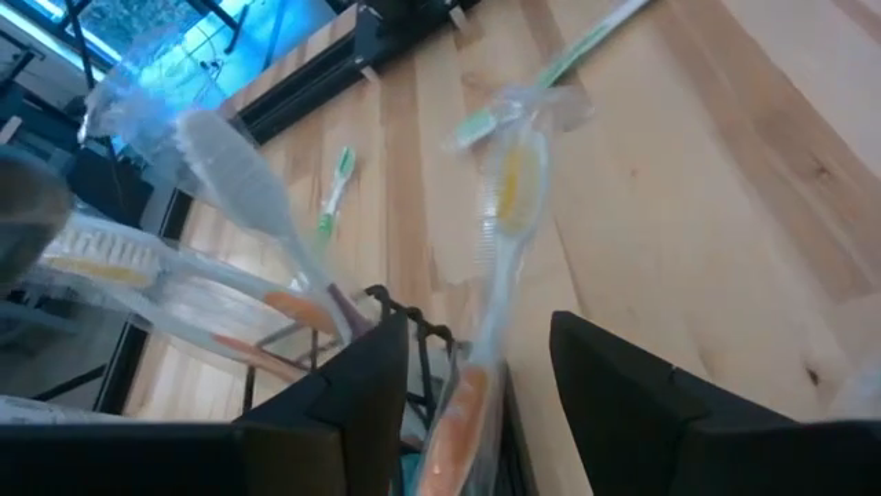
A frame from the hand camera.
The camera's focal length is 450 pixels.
The approach depth from the fingertips to the toothbrush at (482, 121) is about 10 inches.
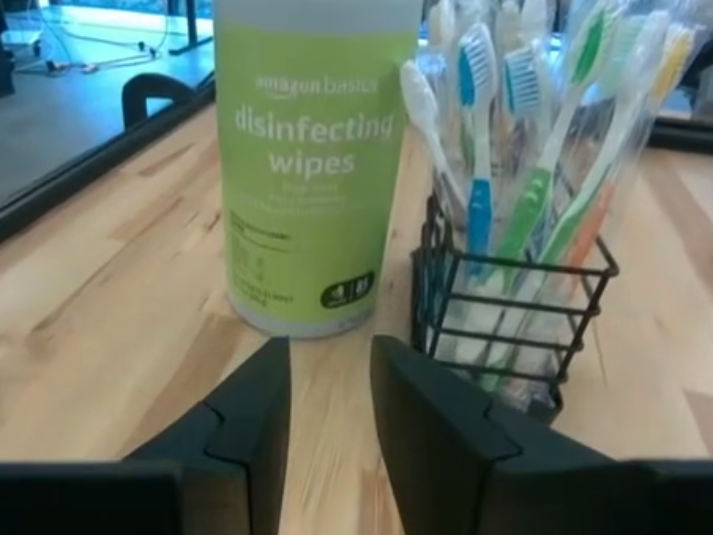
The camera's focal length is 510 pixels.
The approach depth from the fingertips to the toothbrush at (417, 93) is about 6 inches.
